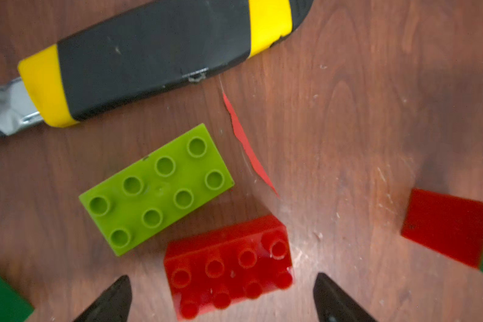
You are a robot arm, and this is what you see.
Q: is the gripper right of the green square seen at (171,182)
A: yes
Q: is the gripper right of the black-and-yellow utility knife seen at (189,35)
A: yes
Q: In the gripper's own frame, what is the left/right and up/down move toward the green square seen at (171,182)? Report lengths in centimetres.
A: You'd move 2.5 centimetres left and 3.8 centimetres up.
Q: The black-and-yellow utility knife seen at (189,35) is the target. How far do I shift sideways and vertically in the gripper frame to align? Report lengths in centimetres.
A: You'd move 1.6 centimetres left and 9.5 centimetres up.
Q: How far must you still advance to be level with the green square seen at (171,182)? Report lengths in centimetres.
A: 2.0 centimetres from the fingertips.
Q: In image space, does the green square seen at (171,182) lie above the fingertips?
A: Yes.
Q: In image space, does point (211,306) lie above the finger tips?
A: No.
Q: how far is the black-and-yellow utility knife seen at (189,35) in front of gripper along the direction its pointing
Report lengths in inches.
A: 1.8 inches along the approach axis.
